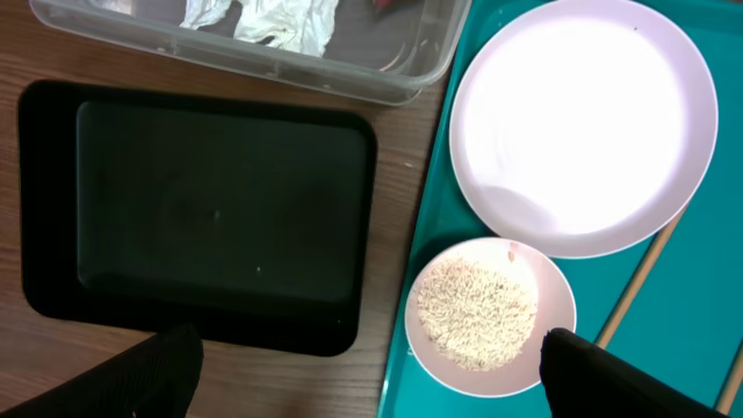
If the arms must not cross, with one working from the image's left and the other from its right, which object goes to the left arm, the rice or the white tissue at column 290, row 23?
=> the white tissue
To line the rice up horizontally with the white tissue in the image, which way should it slide, left or right?
=> left
